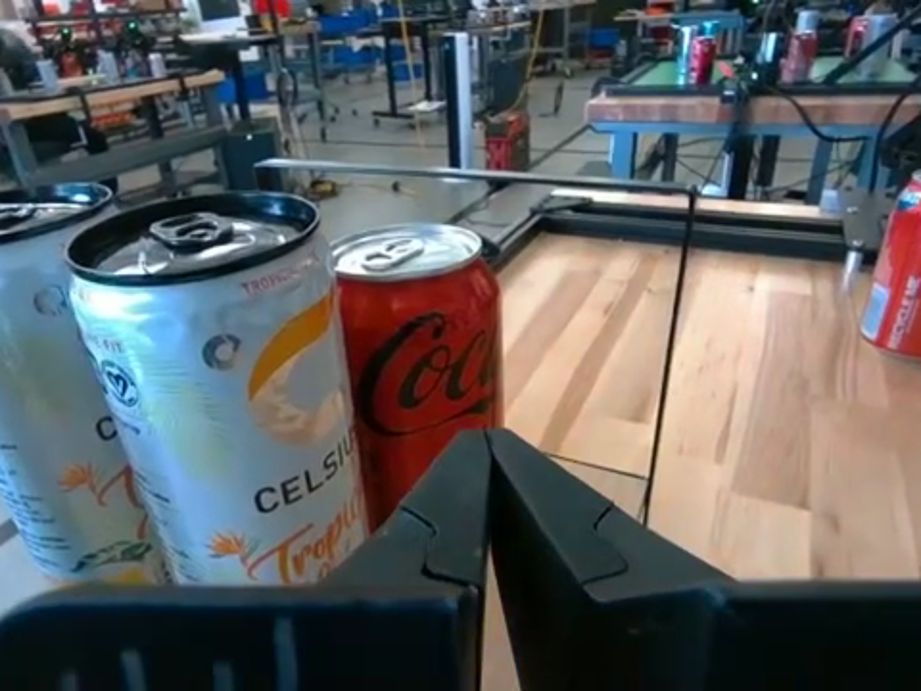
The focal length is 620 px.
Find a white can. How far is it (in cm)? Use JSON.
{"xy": [204, 275], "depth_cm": 11.7}
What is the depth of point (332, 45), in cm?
543.0
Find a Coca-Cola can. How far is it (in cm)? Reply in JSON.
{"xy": [417, 281], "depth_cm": 19.2}
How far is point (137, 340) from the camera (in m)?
0.12
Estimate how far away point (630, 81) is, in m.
1.79
